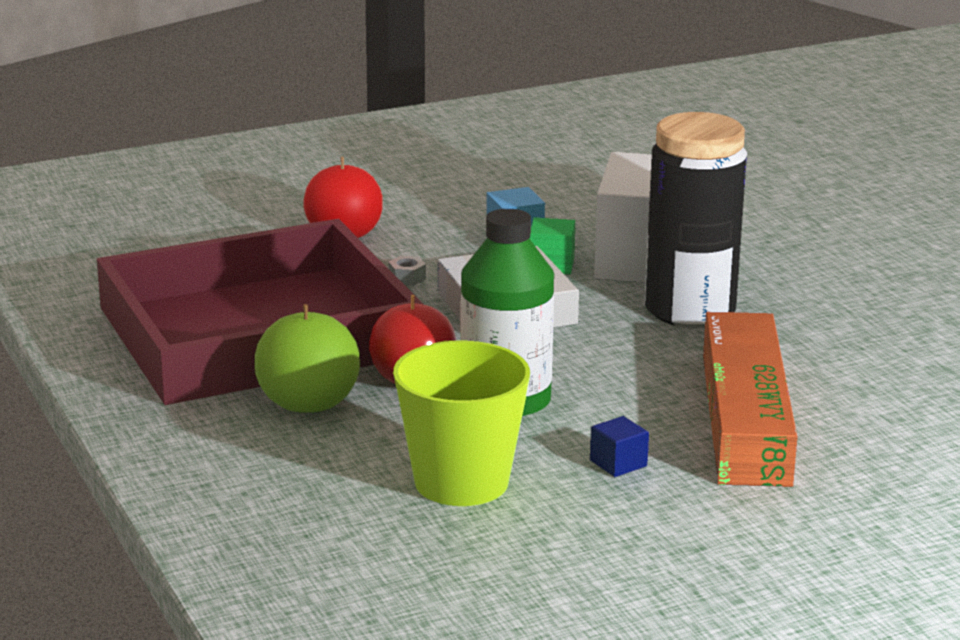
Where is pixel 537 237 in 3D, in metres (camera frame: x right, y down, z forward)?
(0.045, -0.064, 1.581)

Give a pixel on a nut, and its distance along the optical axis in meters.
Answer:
(408, 269), 1.565 meters

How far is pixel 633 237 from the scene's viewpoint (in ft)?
5.13

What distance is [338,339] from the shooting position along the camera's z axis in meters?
1.36

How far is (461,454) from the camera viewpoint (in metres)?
1.25

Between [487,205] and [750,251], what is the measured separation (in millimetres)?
216

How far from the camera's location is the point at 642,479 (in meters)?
1.30

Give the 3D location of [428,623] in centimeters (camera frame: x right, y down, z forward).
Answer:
(-2.9, 17.3, 115.5)

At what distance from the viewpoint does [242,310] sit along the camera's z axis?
1521mm

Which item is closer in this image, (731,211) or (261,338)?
(261,338)

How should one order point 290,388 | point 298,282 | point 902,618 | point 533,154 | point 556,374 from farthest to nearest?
point 533,154 → point 298,282 → point 556,374 → point 290,388 → point 902,618

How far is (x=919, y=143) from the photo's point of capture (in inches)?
73.33

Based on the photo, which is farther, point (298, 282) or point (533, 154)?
point (533, 154)

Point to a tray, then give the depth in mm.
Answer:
(238, 301), 1535 mm

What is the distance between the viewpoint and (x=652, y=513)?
1.27 m

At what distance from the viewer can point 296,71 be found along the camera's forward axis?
15.308ft

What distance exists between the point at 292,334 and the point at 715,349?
0.29 metres

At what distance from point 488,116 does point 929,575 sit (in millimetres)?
835

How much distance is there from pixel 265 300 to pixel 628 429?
35.6 cm
